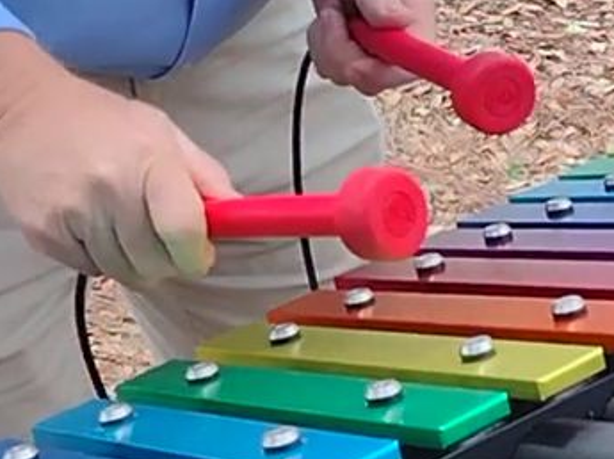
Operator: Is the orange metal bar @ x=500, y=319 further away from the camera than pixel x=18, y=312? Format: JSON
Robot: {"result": false}
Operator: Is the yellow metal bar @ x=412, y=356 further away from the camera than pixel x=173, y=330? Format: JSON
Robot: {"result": false}
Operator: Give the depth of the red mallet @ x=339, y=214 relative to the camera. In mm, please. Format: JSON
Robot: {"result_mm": 1829}
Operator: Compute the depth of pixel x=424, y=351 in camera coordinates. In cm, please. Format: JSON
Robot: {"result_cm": 198.6}
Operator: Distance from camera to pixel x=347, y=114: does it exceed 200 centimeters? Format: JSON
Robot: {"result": true}
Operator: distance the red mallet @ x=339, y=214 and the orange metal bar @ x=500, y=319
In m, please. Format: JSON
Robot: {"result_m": 0.219}
